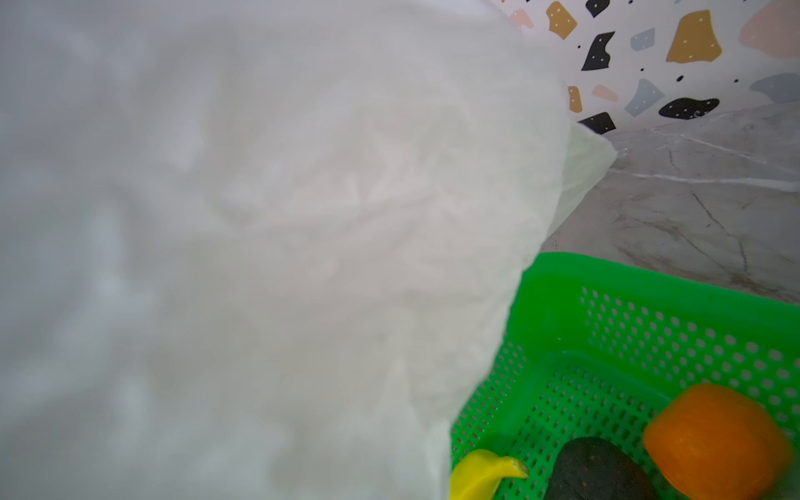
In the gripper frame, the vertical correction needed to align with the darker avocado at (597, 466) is 9.9 centimeters down.
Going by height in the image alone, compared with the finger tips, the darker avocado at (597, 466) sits lower.
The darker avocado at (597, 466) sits 16.2 centimeters from the gripper's fingertips.
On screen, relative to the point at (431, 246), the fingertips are lower.
